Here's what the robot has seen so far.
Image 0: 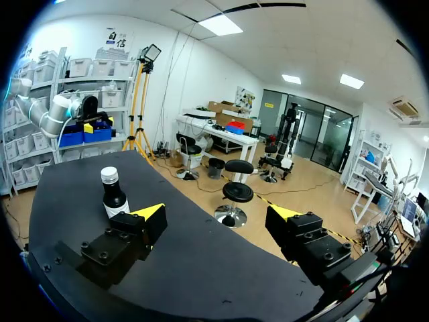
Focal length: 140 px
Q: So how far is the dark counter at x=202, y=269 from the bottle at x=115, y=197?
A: roughly 0.9 feet
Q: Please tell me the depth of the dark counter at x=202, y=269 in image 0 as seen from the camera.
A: roughly 0.9 feet
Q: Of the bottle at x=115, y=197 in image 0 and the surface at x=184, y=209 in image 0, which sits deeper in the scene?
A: the surface at x=184, y=209 in image 0
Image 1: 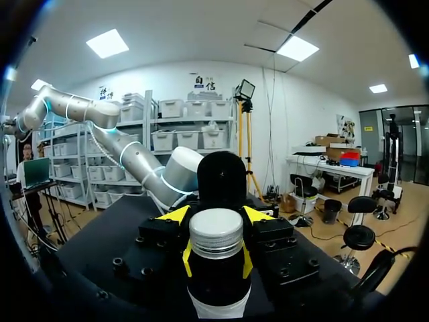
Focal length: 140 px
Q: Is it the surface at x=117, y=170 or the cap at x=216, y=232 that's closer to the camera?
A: the cap at x=216, y=232
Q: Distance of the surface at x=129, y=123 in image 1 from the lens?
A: roughly 5.2 feet
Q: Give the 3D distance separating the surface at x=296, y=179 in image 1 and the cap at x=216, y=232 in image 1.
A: roughly 5.2 feet
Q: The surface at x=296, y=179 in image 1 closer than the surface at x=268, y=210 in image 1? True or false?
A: false
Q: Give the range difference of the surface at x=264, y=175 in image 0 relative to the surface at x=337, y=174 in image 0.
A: roughly -3.3 feet
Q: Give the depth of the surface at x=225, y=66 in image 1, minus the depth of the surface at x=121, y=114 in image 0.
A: 1.4 feet
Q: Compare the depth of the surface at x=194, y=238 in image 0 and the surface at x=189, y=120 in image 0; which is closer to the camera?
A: the surface at x=194, y=238 in image 0
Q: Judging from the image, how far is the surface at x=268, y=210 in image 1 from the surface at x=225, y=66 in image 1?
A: roughly 8.7 feet
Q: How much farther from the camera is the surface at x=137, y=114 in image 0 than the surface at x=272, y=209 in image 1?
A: 6.0 feet
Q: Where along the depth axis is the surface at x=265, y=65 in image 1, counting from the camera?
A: roughly 7.2 feet
